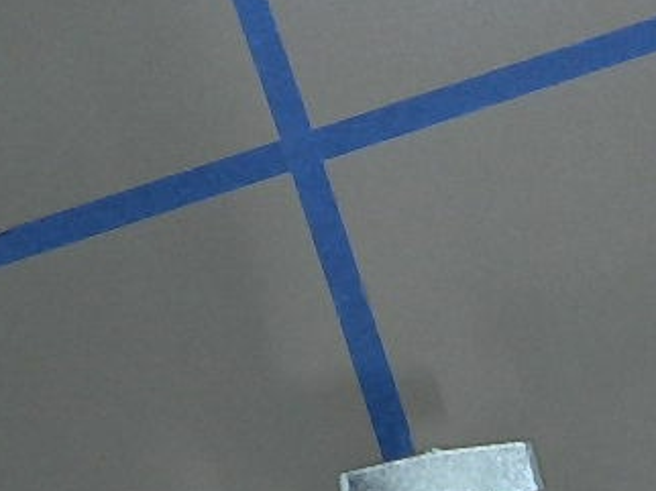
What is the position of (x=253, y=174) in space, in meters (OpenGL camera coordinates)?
(-0.022, 0.021, -0.283)

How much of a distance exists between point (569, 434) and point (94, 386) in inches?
5.51

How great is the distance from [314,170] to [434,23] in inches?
2.27

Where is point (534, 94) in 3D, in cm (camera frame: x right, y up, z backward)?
(6.2, 4.5, -27.9)

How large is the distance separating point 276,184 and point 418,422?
8.2 cm

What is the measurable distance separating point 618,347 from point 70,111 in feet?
0.584

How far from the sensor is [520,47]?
280 mm

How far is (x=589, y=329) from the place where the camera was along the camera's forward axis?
273 mm

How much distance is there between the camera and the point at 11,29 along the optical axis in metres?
0.292

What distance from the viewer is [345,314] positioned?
279mm

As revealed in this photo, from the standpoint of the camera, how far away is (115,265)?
28.4cm

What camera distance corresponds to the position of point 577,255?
27.5cm

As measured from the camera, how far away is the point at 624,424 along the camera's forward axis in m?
0.270

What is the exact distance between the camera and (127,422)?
28.1cm

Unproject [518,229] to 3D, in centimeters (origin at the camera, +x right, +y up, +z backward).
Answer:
(5.7, 0.5, -27.6)

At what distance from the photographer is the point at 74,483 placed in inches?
11.06

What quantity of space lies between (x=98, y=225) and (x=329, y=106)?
7.7 centimetres

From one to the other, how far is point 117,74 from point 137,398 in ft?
0.318
